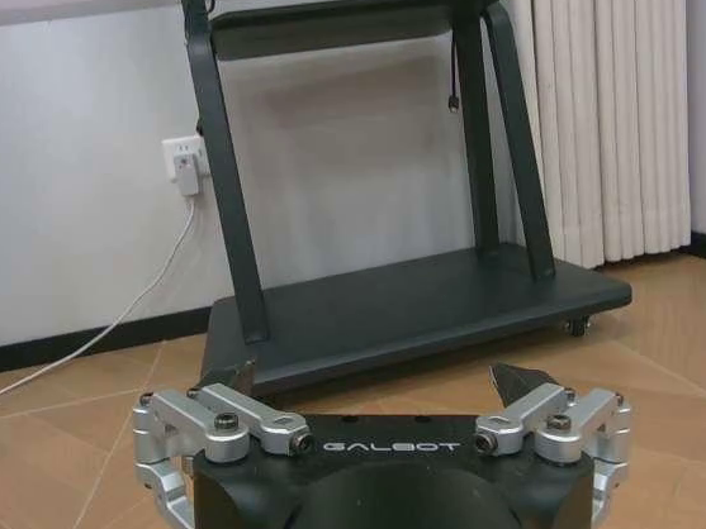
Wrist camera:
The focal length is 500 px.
(1) distance from camera to the spot at (150,381)?
1. 0.93m 2. 0.43m
Solution: 1
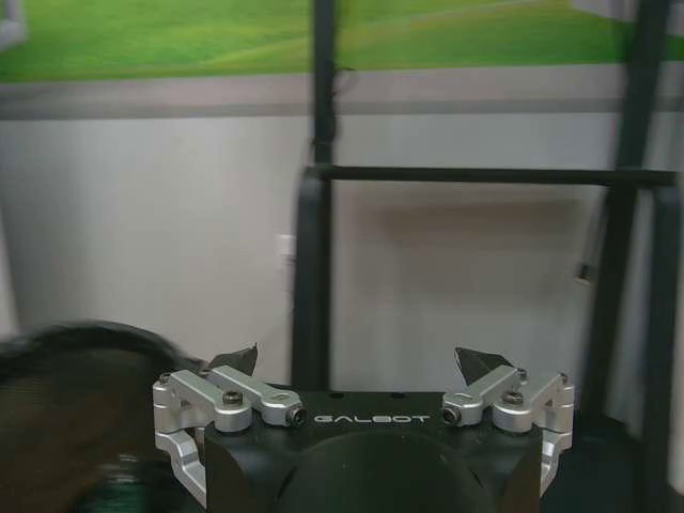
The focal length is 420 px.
(2) distance from camera to the spot at (78,139)?
1. 2.51m 2. 1.00m 3. 1.58m
Solution: 2
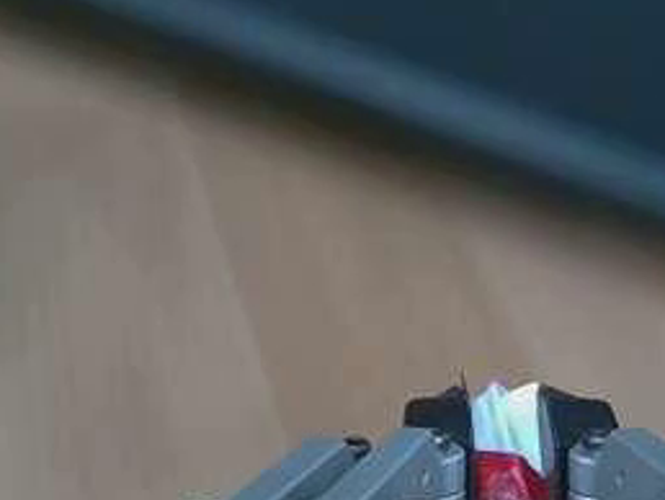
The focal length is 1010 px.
(3) distance from camera to the spot at (594,21)?
1. 0.34m 2. 0.64m 3. 1.18m 4. 2.18m
Solution: 2
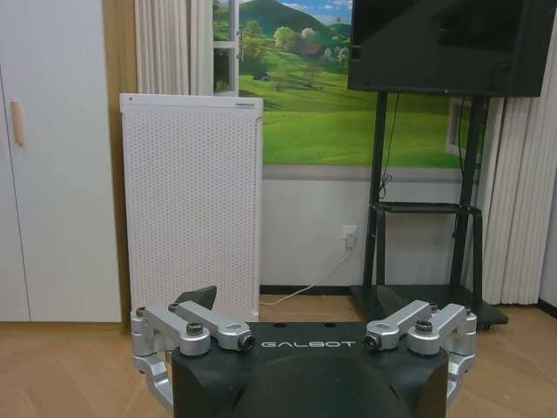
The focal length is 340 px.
(4) distance from camera to the spot at (135,236)?
1. 0.75m 2. 1.44m
Solution: 2
